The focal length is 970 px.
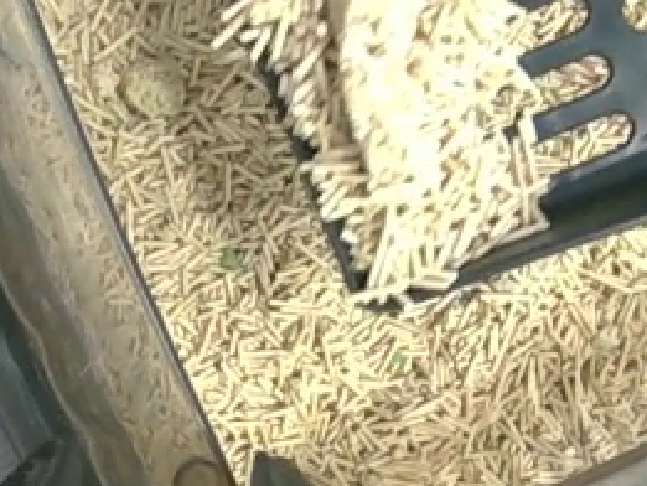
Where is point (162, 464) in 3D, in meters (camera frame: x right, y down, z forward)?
(-0.025, 0.034, 0.145)

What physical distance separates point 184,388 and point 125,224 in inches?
2.87

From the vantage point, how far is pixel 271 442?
21.9cm

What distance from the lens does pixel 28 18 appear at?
136 mm

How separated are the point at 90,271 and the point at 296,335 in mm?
88

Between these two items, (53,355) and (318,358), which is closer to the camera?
(53,355)

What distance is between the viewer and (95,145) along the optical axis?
209mm

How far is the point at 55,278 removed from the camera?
142 mm

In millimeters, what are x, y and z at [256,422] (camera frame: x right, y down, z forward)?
(-15, 41, 218)

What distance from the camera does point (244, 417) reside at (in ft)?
0.71

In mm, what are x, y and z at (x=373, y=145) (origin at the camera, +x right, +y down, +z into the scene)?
(7, -15, 161)

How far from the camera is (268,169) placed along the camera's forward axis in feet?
0.73

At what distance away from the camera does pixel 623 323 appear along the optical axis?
0.844 ft

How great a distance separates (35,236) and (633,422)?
17.6cm

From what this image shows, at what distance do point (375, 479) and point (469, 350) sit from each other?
0.127ft

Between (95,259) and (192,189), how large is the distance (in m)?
0.08

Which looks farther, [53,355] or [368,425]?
[368,425]

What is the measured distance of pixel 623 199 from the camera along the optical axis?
0.18 metres

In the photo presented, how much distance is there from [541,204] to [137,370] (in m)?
0.08

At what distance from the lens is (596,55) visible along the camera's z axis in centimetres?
18.1
